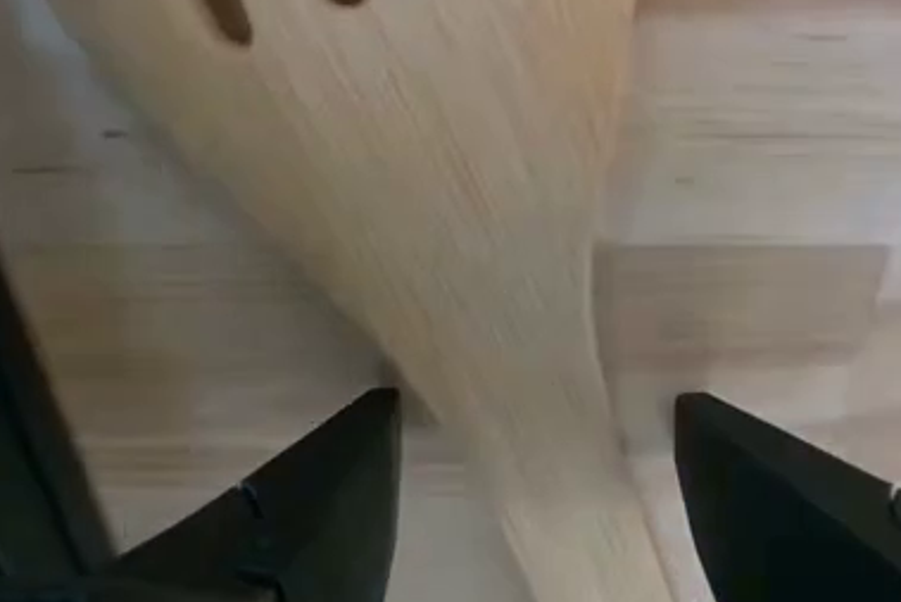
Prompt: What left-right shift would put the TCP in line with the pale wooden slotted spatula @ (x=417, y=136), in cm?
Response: 1.6 centimetres to the left

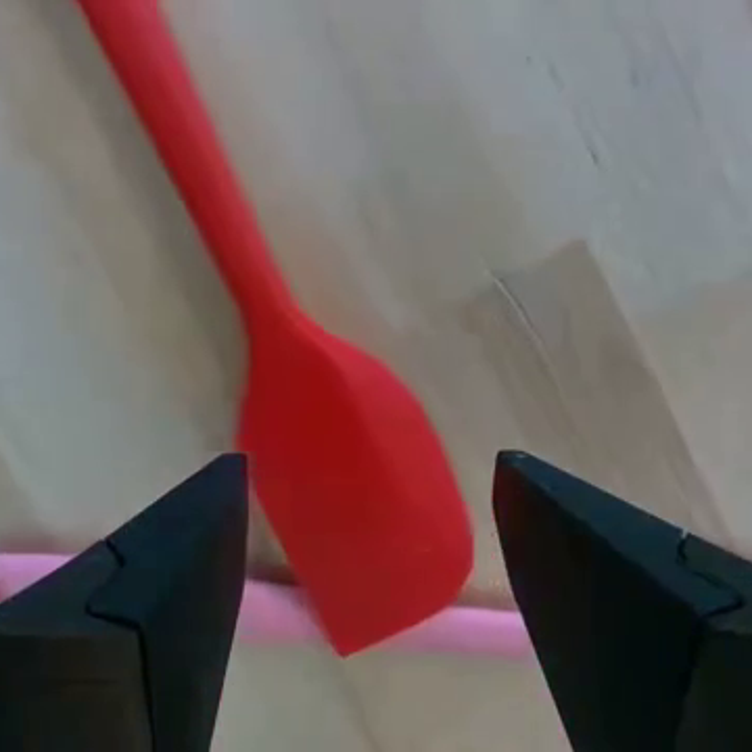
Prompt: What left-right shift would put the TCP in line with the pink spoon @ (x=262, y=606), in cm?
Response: 2.4 centimetres to the left

